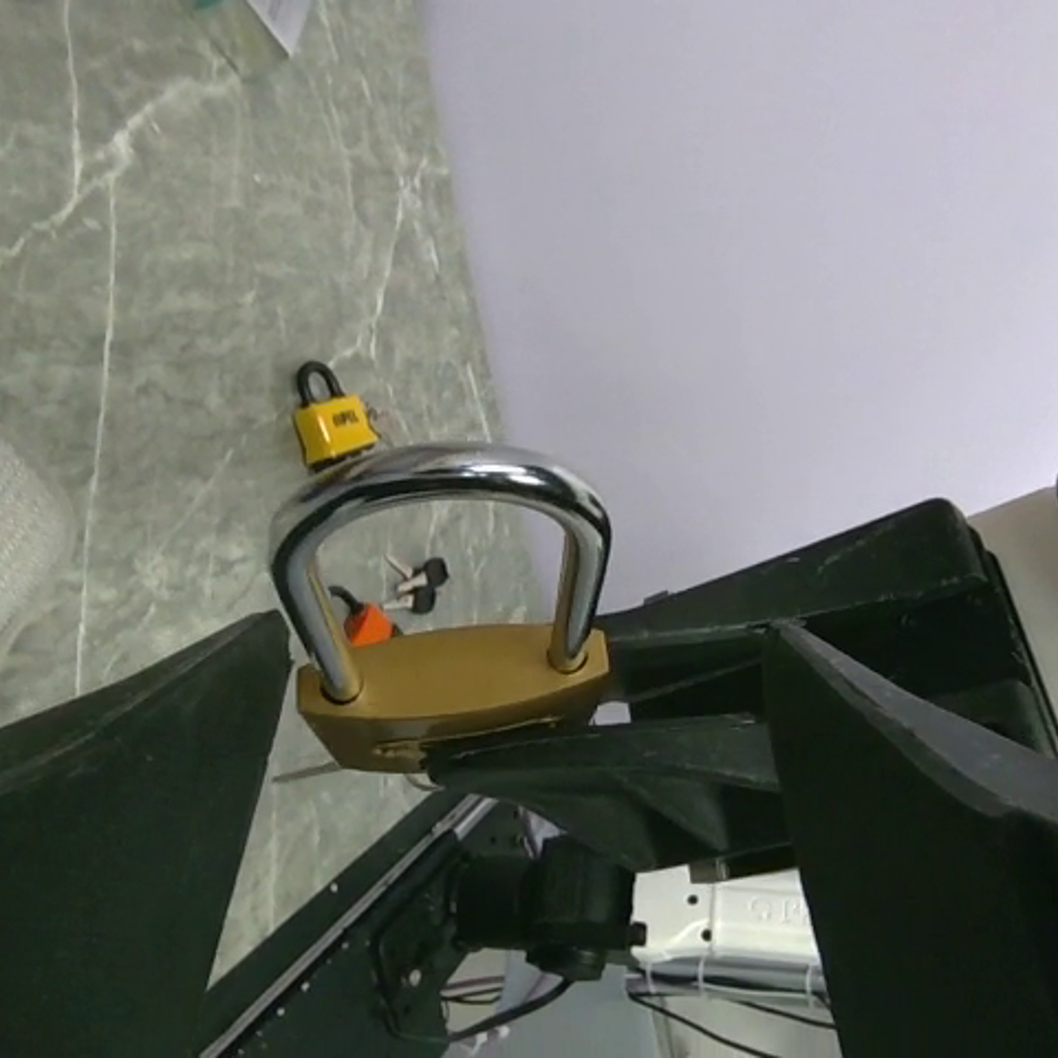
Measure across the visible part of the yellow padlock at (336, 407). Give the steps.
True size ≈ 4.6 cm
Edges: (294, 423), (360, 398)
Size in pixels = √((360 − 294)² + (423 − 398)²) = 71 px
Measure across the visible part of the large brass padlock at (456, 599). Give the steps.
True size ≈ 4.5 cm
Edges: (297, 630), (602, 571)
Size in pixels = √((602 − 297)² + (630 − 571)²) = 311 px
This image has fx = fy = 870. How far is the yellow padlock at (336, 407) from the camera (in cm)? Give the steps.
Depth = focal length × true size ÷ size in pixels = 870 × 4.6 ÷ 71 = 56.4 cm
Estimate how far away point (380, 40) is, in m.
0.70
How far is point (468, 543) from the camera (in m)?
0.72
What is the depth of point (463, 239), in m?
0.79
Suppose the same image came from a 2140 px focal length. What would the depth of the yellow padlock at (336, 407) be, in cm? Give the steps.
Depth = focal length × true size ÷ size in pixels = 2140 × 4.6 ÷ 71 = 138.6 cm
